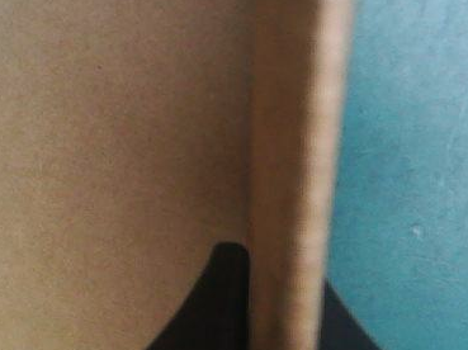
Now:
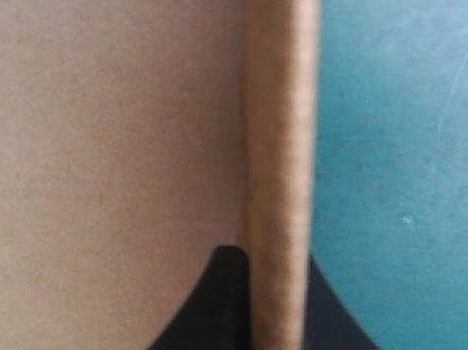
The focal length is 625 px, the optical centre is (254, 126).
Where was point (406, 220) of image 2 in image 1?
[415, 231]
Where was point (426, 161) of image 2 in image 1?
[435, 177]
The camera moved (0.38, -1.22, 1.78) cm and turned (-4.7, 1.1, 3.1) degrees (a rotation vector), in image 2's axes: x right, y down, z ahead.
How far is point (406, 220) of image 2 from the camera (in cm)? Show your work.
Same point in image 1: (415, 231)
Lens distortion: small
With the camera's turn undone = (415, 231) rotated by (4.7, -1.1, -3.1) degrees = (405, 170)
Parallax in y = 170 - 220 = -50 px
Pixels from centre = 170 - 126 = 44 px
Depth = (focal length * move down - pixels from centre * move ahead) / parallax = (625 * (-1.22) - 44 * 1.78) / (-50) = (-762.5 - 78.32) / (-50) = -840.82 / (-50) = 16.8 cm
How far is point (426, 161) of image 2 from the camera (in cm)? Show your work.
Same point in image 1: (435, 177)
Lens distortion: small
With the camera's turn undone = (435, 177) rotated by (4.7, -1.1, -3.1) degrees = (423, 116)
Parallax in y = 116 - 161 = -45 px
Pixels from centre = 116 - 126 = -10 px
Depth = (focal length * move down - pixels from centre * move ahead) / parallax = (625 * (-1.22) - (-10) * 1.78) / (-45) = (-762.5 - (-17.8)) / (-45) = -744.7 / (-45) = 16.5 cm
